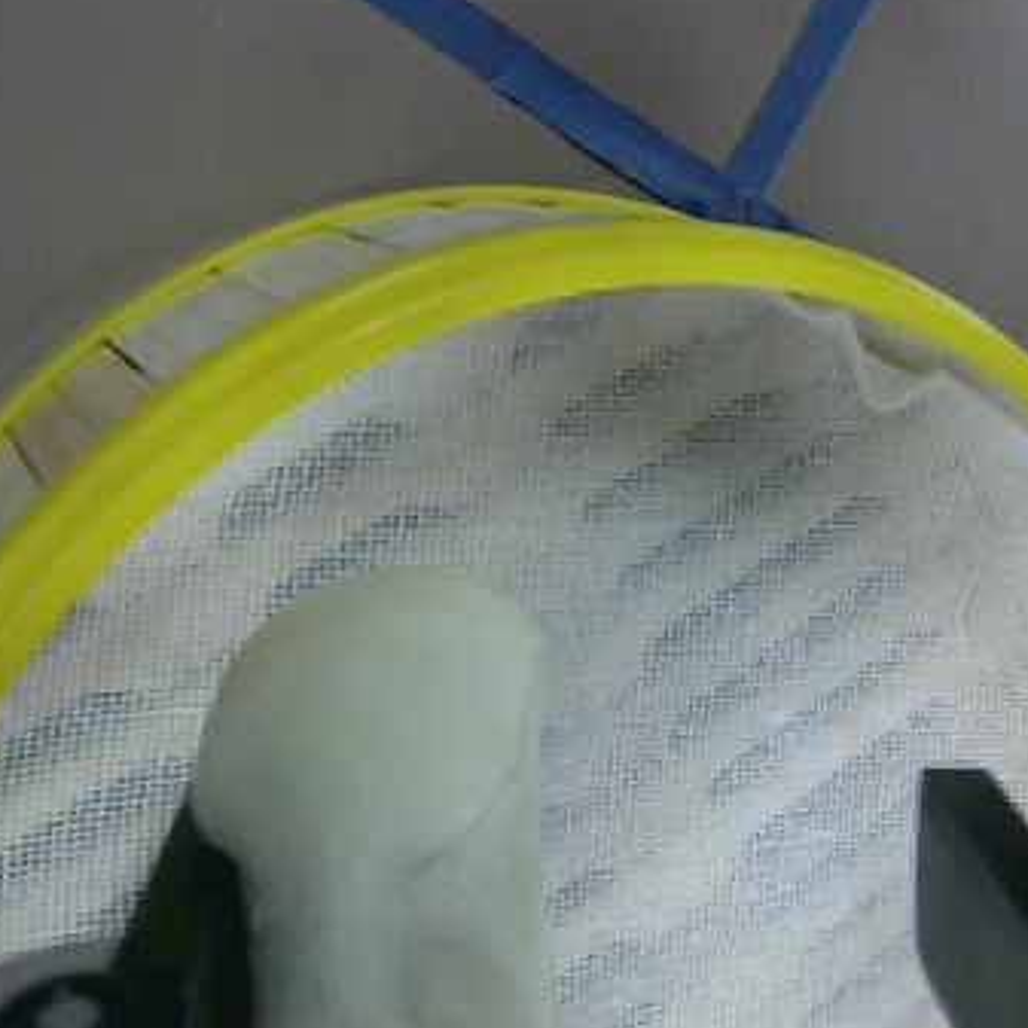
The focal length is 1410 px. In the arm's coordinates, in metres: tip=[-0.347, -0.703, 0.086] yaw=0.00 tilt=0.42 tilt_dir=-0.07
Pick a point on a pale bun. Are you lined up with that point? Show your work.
Pale bun: pixel (391, 782)
Going straight down, the gripper lands at: (349, 613)
Error right in the picture: about -0.027 m, after correcting for the viewing angle (in raw pixels, the point is right of the landing spot)
Error up in the picture: about 0.016 m, after correcting for the viewing angle (in raw pixels, the point is below the landing spot)
Picture right, in the arm's axes = (cos(yaw), sin(yaw)) = (cos(0.00), sin(0.00)) = (1.000, 0.000)
Picture up, in the arm's axes = (-sin(yaw), cos(yaw)) = (0.000, 1.000)
Move = error right * picture right + error up * picture up = -0.027 * (1.000, 0.000) + 0.016 * (0.000, 1.000) = (-0.027, 0.016) m
New position = tip + move = (-0.347, -0.703) + (-0.027, 0.016) = (-0.374, -0.687) m
Length of the move = sqrt((-0.027)^2 + 0.016^2) = 0.031 m
Lined up (within 0.02 m)? 0.031 >= 0.02, so no
